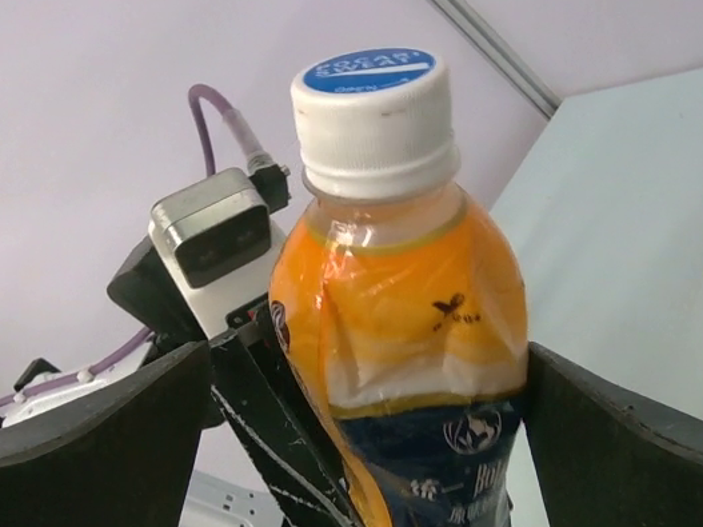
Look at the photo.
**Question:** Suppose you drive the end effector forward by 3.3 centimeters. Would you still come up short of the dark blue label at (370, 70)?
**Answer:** No.

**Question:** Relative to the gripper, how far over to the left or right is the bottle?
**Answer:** 0.7 centimeters right.

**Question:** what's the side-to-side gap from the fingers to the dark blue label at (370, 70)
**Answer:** 0.2 centimeters right.

